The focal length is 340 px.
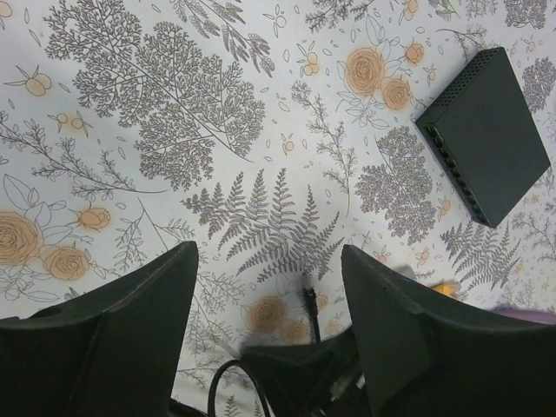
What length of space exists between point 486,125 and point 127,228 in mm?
339

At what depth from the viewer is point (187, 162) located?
0.854 feet

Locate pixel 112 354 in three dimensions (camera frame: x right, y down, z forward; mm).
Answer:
(-35, 31, 73)

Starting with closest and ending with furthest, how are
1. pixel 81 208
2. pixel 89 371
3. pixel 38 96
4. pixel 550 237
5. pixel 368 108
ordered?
pixel 89 371 < pixel 38 96 < pixel 81 208 < pixel 368 108 < pixel 550 237

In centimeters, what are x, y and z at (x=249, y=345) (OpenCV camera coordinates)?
(-2.1, 12.9, 32.8)

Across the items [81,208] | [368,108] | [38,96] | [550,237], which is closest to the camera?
[38,96]

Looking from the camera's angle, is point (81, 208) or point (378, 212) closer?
point (81, 208)

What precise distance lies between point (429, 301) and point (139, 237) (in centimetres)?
22.8

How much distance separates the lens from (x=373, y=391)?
0.344 feet

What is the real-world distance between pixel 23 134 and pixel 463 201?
410 millimetres

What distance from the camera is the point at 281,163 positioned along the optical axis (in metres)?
0.29

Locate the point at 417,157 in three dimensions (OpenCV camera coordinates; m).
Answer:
(0.146, -0.054, 0.339)

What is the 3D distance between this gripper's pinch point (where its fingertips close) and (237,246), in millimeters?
148

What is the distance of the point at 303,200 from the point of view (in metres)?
0.31

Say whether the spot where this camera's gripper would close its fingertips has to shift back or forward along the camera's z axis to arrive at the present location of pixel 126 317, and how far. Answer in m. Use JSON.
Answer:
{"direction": "back", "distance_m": 0.069}

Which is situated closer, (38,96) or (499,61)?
(38,96)

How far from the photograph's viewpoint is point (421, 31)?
11.93 inches

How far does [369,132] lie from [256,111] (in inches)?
4.33

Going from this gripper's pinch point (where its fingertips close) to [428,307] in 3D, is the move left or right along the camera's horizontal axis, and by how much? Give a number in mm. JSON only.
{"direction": "right", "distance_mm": 38}

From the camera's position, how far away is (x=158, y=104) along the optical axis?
243mm

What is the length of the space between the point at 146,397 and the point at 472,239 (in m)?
0.41

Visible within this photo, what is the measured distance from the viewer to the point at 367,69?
29.4 centimetres

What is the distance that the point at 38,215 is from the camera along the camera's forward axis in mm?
234

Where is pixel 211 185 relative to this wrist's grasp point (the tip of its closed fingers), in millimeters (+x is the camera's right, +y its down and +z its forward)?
(-46, -39, 123)

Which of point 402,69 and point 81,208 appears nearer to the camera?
point 81,208

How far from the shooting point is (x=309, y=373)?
25.1 centimetres

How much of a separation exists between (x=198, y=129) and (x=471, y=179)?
0.27 m
